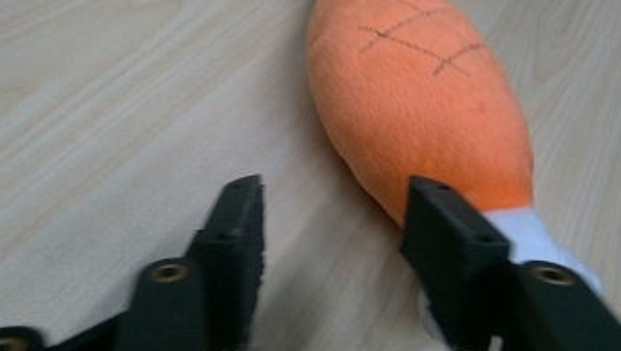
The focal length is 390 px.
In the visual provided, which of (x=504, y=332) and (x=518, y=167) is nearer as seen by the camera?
(x=504, y=332)

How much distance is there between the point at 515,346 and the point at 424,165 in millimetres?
63

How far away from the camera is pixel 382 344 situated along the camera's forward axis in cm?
13.2

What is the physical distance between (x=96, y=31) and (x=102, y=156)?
0.065 metres

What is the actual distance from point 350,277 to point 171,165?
0.258 ft

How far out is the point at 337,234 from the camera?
0.486ft

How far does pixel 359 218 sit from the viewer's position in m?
0.154

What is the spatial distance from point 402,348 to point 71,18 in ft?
0.630

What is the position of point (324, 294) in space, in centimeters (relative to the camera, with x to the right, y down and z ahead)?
(0.5, 4.1, 13.6)

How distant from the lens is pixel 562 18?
257 millimetres

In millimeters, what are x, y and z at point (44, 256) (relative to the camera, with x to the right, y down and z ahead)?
(-85, 26, 122)

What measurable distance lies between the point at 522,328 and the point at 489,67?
0.275 feet

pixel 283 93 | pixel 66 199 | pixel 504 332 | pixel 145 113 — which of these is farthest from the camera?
pixel 283 93

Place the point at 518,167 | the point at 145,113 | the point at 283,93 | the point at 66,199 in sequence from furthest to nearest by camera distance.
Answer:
the point at 283,93
the point at 145,113
the point at 66,199
the point at 518,167

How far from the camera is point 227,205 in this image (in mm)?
85

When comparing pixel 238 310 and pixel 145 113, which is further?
pixel 145 113

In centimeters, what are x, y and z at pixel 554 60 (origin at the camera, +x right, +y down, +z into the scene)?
(14.2, -6.7, 23.2)

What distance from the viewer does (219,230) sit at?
7.5cm

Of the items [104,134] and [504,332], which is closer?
[504,332]

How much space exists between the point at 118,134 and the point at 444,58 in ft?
0.398

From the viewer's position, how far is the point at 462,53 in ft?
0.428

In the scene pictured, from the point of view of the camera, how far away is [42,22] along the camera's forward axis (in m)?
0.167

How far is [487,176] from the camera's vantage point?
10.2 cm
